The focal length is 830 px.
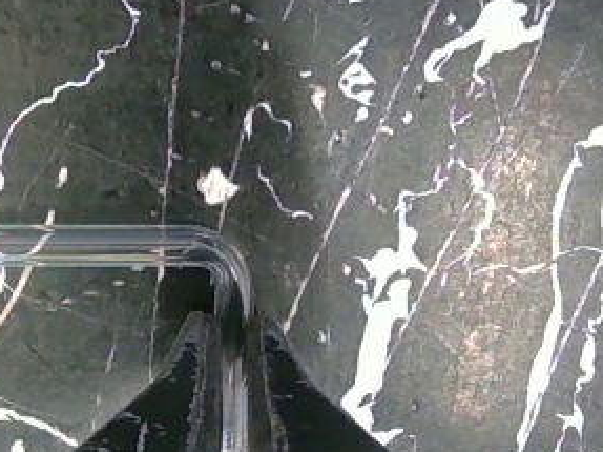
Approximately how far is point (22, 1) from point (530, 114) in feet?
0.294

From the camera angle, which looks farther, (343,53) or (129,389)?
(343,53)

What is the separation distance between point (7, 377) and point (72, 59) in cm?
5.9

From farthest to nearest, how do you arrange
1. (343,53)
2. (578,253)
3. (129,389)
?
(578,253), (343,53), (129,389)

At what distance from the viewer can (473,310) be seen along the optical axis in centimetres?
16.1

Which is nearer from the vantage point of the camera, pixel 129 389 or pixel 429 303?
pixel 129 389

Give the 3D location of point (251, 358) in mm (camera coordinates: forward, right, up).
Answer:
(132, -8, -21)

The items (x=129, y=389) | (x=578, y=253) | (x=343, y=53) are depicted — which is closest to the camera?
(x=129, y=389)

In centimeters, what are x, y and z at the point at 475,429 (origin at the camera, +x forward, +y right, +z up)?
(16.9, 3.5, -4.2)

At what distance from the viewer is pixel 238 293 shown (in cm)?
15.0

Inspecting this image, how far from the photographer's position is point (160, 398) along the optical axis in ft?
0.344

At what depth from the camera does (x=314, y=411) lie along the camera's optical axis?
101mm

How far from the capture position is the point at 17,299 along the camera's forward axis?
0.142 m

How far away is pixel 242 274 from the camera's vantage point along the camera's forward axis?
0.149 metres

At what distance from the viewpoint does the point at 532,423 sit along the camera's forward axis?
0.563 ft

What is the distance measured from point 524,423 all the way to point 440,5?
3.40 inches

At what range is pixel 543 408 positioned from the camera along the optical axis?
0.561ft

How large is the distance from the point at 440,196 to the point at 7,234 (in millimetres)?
77

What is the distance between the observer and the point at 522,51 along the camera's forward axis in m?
0.147

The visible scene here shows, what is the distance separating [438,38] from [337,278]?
4.6cm

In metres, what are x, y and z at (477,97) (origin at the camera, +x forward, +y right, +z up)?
(0.148, 0.031, 0.023)

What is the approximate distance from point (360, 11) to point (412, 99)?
0.059ft

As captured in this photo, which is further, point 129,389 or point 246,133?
point 246,133
